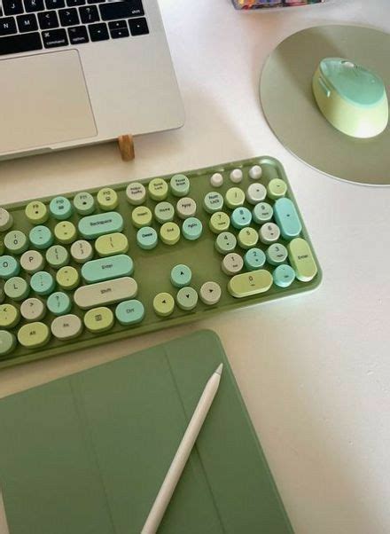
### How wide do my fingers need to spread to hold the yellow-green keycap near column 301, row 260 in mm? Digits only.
18

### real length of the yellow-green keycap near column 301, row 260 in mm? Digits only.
36

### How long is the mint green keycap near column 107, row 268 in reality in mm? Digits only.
40

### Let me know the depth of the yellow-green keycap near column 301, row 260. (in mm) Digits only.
595

